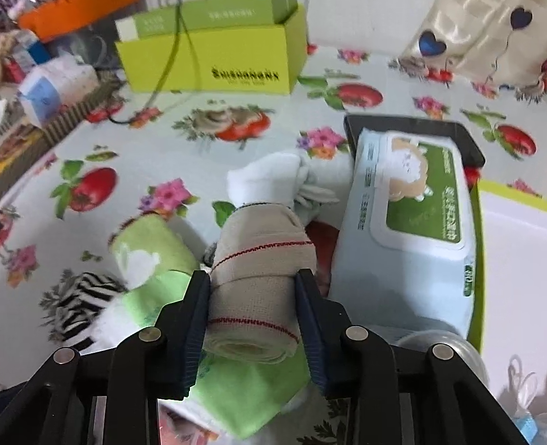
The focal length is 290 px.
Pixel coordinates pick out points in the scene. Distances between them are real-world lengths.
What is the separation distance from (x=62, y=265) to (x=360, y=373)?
0.271 metres

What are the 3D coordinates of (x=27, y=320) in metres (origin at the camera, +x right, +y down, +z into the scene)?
(-0.224, 0.098, 0.188)

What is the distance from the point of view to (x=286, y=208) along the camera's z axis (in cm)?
14.4

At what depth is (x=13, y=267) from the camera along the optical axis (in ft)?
0.729

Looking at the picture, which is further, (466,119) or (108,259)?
(466,119)

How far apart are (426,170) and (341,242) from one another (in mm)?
77

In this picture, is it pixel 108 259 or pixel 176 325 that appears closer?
pixel 176 325

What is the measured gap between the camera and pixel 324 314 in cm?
9.2

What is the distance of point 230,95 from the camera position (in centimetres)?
37.0

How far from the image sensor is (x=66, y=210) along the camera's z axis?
0.265 meters

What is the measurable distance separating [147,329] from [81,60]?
603mm

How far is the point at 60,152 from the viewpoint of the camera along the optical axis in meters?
0.332

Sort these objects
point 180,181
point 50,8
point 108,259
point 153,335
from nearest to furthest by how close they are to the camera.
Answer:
point 153,335, point 108,259, point 180,181, point 50,8

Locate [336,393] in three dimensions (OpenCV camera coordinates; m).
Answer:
(0.018, 0.047, 0.070)

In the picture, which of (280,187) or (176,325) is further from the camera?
(280,187)

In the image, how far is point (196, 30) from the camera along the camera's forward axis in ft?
1.006

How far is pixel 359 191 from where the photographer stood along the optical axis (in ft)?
0.578

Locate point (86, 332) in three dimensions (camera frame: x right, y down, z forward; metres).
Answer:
(-0.113, 0.070, 0.143)

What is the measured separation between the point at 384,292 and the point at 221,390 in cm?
9.9

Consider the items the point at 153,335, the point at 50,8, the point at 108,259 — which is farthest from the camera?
the point at 50,8

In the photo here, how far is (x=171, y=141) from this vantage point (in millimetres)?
316

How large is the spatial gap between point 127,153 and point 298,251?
27.9 centimetres

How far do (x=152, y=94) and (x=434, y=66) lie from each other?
0.474 meters
